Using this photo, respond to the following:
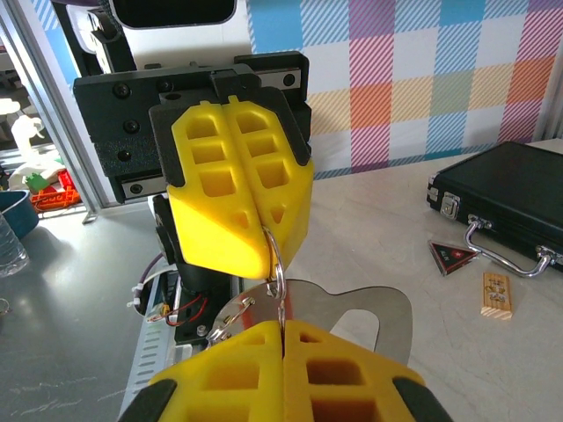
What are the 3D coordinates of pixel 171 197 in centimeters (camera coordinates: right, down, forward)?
(-3.2, -0.5, 10.6)

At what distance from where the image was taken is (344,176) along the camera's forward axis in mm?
720

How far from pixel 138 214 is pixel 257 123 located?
0.627 metres

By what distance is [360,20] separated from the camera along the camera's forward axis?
628 mm

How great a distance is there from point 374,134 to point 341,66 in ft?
0.539

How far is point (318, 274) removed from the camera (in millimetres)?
486

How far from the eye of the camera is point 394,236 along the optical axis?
533 mm

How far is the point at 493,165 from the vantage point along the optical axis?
54.9 centimetres

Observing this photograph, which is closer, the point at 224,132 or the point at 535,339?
the point at 224,132

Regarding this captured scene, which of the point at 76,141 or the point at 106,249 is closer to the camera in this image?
the point at 106,249

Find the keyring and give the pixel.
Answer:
(277,261)

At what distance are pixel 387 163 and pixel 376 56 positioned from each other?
9.28 inches

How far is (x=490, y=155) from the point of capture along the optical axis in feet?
1.901

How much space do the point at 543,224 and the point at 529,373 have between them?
0.184 m

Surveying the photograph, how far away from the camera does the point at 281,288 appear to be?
106mm

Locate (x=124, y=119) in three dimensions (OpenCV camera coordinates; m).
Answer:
(-0.063, -0.038, 0.141)

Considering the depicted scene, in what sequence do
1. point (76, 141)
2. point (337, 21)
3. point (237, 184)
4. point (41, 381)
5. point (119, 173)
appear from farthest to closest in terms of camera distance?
point (76, 141) → point (337, 21) → point (41, 381) → point (119, 173) → point (237, 184)

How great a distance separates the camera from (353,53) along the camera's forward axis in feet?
2.152
